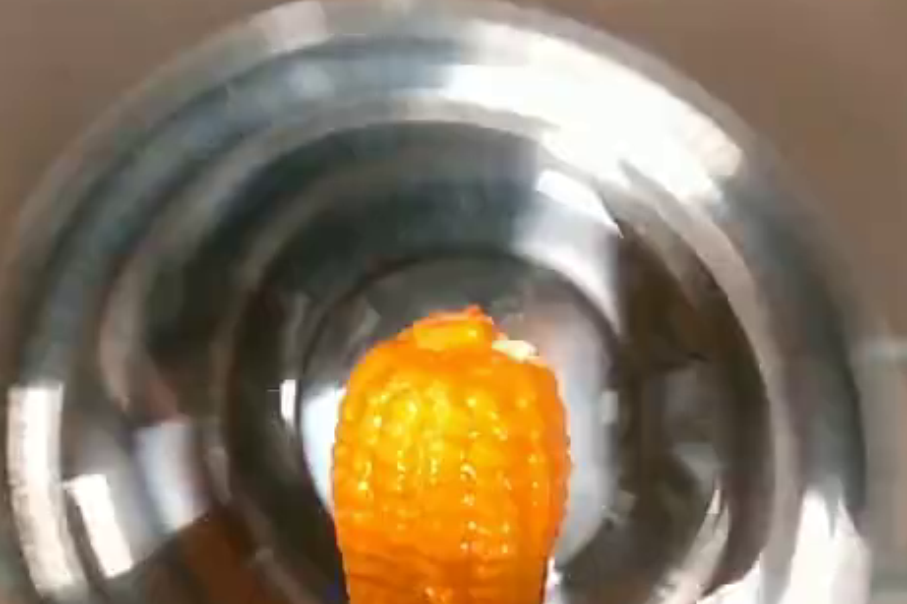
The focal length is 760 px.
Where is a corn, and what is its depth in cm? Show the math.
Position in the image: (447, 481)
Opposite edges: (343, 579), (545, 579)
Size in the image = 545 - 343 = 202 px
Actual size ≈ 3.6 cm
Depth = focal length × actual size / size in the image = 760 × 3.6 / 202 = 13.5 cm
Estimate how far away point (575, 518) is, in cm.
27.5
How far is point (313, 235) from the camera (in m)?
0.28
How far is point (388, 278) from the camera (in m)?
0.28
